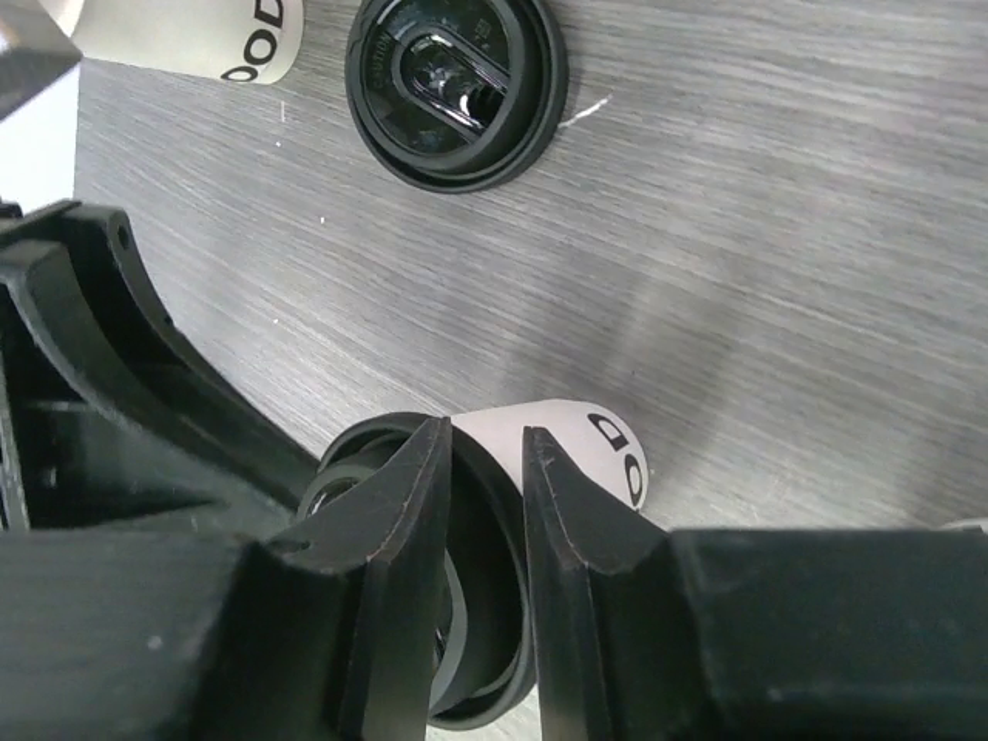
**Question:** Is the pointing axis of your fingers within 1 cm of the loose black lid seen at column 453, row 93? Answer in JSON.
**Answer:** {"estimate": false}

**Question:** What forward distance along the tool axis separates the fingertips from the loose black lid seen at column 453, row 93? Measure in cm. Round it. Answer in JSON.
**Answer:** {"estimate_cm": 15}

